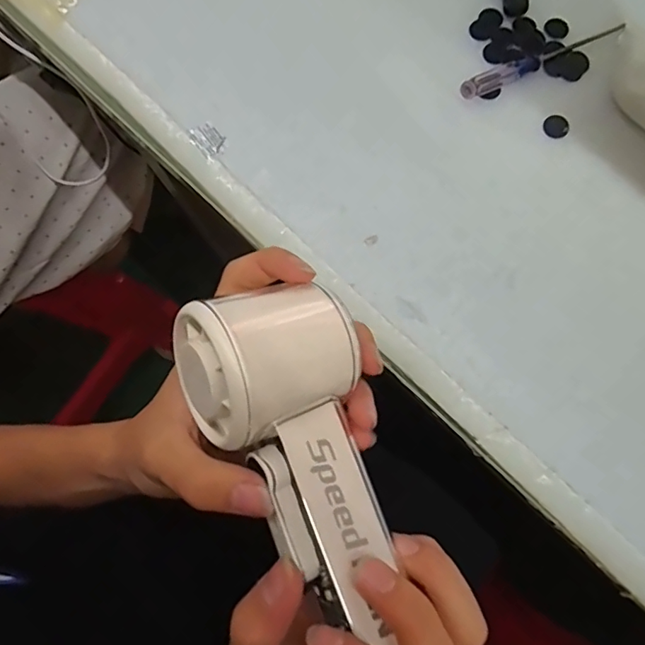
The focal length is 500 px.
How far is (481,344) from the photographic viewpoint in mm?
275

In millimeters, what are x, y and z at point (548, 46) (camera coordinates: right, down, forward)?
(143, -174, 313)

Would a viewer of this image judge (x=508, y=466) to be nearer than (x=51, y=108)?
Yes

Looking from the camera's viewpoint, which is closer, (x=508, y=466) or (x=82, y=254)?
(x=508, y=466)

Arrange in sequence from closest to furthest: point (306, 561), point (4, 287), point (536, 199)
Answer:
1. point (306, 561)
2. point (536, 199)
3. point (4, 287)

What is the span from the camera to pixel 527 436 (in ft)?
0.864

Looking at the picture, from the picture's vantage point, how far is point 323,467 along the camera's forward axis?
187 millimetres

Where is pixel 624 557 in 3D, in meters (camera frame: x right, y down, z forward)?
(0.153, 0.120, 0.252)

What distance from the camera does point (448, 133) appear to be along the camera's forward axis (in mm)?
307

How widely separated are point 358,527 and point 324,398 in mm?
50

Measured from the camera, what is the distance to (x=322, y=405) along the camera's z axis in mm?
193

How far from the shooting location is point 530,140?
303 millimetres

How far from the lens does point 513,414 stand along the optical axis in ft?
0.878

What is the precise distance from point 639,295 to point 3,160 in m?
0.522

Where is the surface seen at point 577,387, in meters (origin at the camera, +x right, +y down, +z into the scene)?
(0.138, 0.036, 0.270)

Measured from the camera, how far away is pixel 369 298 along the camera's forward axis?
0.283 metres

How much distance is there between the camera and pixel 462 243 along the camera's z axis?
11.40 inches

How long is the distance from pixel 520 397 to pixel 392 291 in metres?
0.090

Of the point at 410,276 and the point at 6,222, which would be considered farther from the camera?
the point at 6,222

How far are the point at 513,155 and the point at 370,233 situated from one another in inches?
3.99

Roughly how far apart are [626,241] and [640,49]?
101 millimetres

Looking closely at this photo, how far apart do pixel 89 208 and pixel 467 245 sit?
454 millimetres

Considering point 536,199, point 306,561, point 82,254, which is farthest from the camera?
point 82,254
